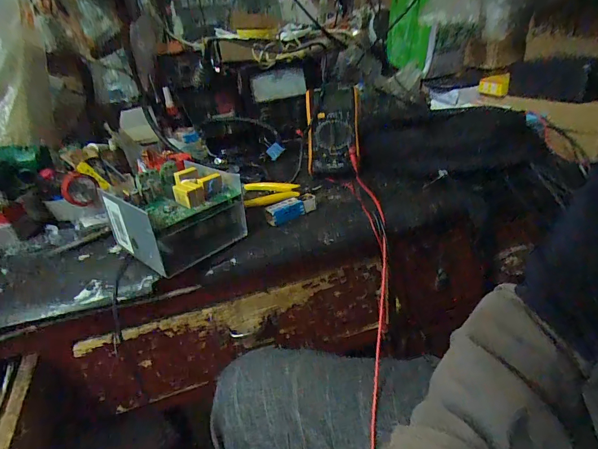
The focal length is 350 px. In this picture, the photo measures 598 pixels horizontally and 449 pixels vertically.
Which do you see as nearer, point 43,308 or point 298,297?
point 43,308

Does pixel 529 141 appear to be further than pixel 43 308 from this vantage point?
Yes

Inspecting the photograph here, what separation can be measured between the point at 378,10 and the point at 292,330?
65.1 centimetres

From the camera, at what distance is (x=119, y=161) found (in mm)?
720

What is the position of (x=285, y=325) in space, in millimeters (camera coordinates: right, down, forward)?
(-17, 133, 460)

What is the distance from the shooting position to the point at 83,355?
392mm

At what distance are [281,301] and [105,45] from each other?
0.74 m

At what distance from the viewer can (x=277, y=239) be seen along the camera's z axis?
1.395 ft

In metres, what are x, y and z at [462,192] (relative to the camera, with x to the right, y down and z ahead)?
(0.237, -0.046, 0.504)

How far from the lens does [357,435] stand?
35.1cm

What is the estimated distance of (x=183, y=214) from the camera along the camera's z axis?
0.35 meters

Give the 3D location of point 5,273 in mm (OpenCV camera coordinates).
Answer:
(-349, 59, 415)

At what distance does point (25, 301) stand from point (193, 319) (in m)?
0.17

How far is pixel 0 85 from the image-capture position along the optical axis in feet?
1.97

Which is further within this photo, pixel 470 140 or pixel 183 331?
pixel 470 140

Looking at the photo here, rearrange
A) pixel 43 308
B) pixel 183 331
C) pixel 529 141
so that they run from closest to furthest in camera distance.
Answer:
pixel 43 308 → pixel 183 331 → pixel 529 141

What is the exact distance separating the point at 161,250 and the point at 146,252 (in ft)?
0.10

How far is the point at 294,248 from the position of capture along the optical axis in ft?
1.41

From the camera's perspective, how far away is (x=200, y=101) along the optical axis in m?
1.03

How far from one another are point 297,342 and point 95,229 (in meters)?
0.32

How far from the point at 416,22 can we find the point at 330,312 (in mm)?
556

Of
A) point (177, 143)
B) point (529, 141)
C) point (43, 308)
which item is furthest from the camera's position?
point (177, 143)

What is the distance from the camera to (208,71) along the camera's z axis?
0.87 meters
